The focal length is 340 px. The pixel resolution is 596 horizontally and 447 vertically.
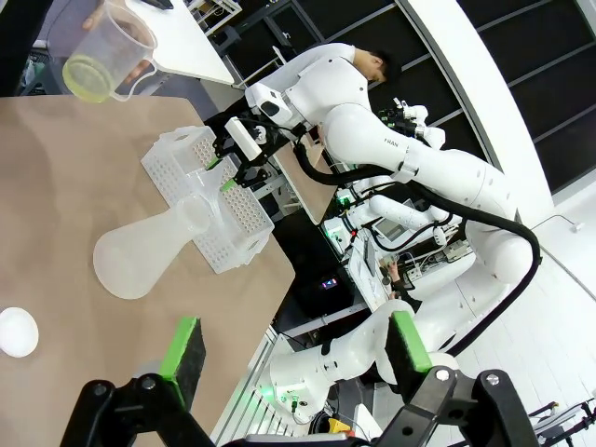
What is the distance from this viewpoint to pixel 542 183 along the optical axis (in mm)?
3853

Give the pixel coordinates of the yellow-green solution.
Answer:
(89,79)

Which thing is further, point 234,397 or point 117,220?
point 234,397

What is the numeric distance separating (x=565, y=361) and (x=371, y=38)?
14.377 ft

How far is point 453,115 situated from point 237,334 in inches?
175.29

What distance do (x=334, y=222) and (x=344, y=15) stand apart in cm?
355.5

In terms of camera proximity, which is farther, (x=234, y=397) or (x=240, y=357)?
(x=234, y=397)

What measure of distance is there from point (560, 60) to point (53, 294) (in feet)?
17.578

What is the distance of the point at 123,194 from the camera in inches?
19.91

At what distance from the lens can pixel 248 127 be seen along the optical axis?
0.546 m

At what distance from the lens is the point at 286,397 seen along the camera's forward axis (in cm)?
78.8

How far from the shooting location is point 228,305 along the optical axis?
0.618m

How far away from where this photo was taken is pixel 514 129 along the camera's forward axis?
370.7cm

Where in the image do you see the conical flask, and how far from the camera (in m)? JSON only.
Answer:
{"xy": [140, 261], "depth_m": 0.474}

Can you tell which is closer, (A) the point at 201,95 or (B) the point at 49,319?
(B) the point at 49,319

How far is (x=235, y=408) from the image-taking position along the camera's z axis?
67.1 cm

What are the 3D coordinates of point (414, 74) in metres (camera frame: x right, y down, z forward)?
(1.581, -2.082, 4.012)

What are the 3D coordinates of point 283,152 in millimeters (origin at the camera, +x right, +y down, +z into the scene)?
(-74, -419, 1809)

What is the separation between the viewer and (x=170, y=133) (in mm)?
585
